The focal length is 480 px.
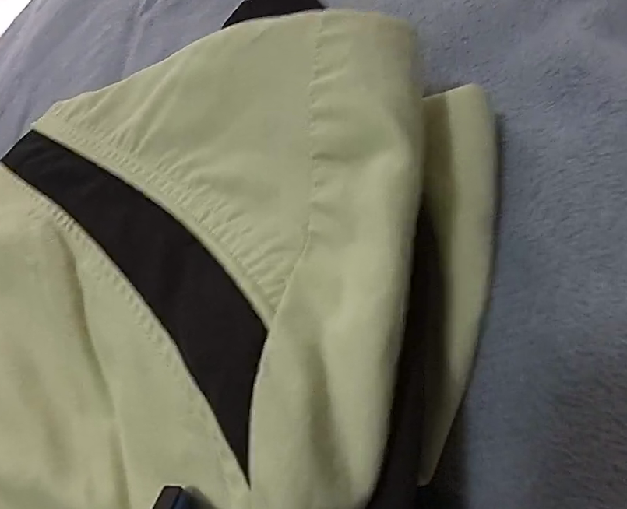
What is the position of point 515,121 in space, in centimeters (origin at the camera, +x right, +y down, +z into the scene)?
(4.9, -3.5, 10.6)

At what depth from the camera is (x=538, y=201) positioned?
3.73 inches

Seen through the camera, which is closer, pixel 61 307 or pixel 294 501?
pixel 294 501

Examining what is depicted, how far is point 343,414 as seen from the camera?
0.278 feet

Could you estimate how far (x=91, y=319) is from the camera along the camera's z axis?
0.14 meters

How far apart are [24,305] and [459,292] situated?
148 millimetres

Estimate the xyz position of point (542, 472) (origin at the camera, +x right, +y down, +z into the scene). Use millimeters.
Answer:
(44, 39, 75)

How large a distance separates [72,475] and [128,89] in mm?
135

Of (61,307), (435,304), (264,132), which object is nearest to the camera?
(435,304)

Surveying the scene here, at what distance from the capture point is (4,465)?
0.13 meters

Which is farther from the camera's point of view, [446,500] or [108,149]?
[108,149]

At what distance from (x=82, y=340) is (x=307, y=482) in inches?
3.83

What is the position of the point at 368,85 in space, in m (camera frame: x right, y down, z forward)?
(0.013, -0.040, 0.106)

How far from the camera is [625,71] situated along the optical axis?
93 mm

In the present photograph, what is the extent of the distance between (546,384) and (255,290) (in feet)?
0.21

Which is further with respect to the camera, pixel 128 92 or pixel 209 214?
pixel 128 92

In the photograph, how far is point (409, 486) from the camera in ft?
0.27

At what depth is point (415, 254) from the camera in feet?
0.34

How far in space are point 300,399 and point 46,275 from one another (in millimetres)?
115

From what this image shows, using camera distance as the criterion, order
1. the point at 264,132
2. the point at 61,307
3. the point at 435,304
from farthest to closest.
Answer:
the point at 61,307, the point at 264,132, the point at 435,304

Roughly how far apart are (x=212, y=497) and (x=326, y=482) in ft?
0.11

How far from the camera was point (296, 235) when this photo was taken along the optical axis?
0.10 meters

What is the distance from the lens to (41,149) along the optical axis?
0.18 meters
